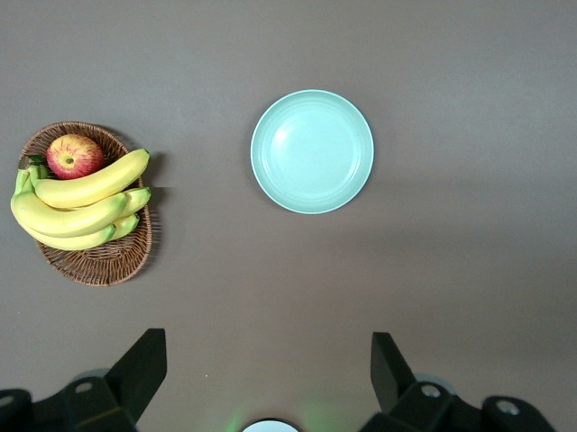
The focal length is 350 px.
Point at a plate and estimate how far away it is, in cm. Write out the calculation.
Position in the image: (311, 146)
Edges: (312, 89), (312, 213)
Apparent size = 213 − 89 = 124 px
Actual size ≈ 19.9 cm
Depth = focal length × actual size / apparent size = 350 × 19.9 / 124 = 56.2 cm
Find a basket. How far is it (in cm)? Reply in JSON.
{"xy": [106, 265], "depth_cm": 62.0}
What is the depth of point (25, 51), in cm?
55.6
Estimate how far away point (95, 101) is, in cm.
57.1
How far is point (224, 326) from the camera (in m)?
0.661
